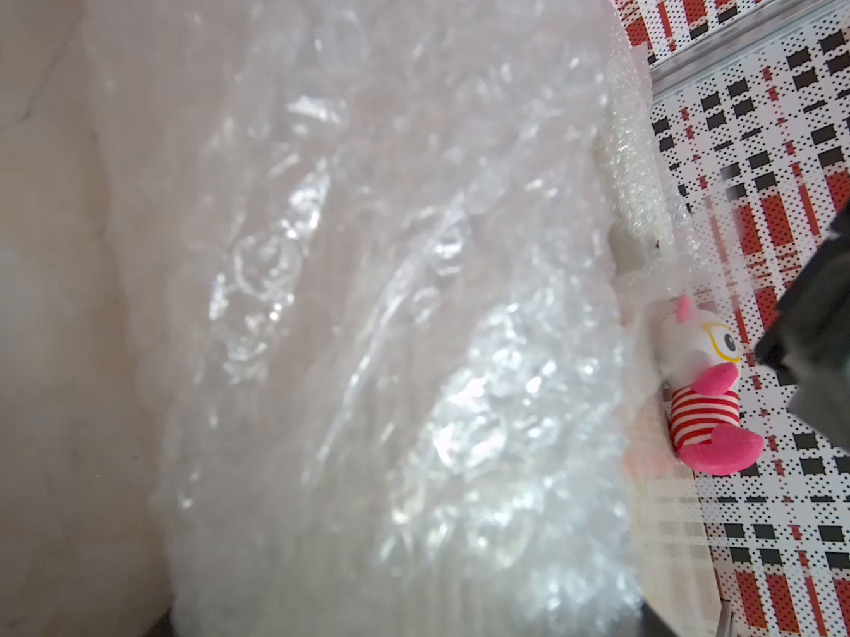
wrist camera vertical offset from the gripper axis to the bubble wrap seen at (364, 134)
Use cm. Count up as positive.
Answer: +8.6
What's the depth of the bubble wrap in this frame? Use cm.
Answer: 5.2
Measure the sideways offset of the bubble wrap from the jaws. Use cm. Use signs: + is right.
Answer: -0.5
